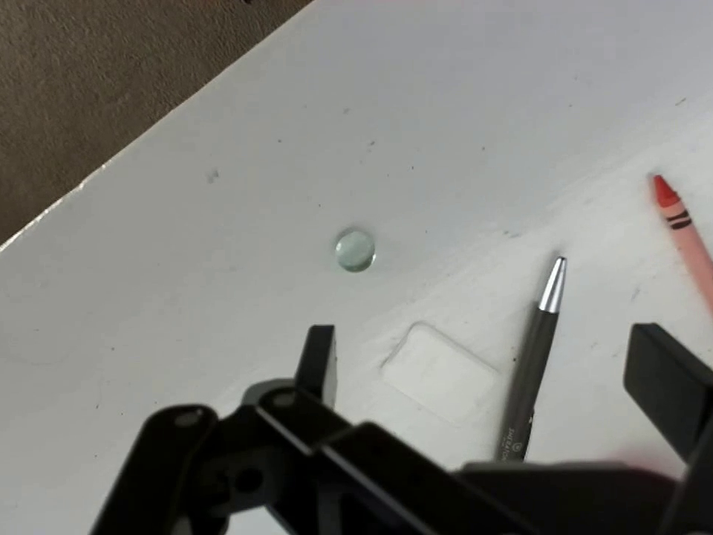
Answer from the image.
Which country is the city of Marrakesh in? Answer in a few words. Morocco
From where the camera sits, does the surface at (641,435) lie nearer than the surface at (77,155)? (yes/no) yes
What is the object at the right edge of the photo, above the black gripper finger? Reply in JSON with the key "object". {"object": "crayon"}
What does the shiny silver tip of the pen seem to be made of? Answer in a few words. Metal, or something metallic-looking
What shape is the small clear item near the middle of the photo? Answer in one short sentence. It is round.
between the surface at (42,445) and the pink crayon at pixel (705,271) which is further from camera My answer is the surface at (42,445).
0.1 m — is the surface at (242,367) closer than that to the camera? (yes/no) no
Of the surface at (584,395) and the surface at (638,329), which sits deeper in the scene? Looks like the surface at (584,395).
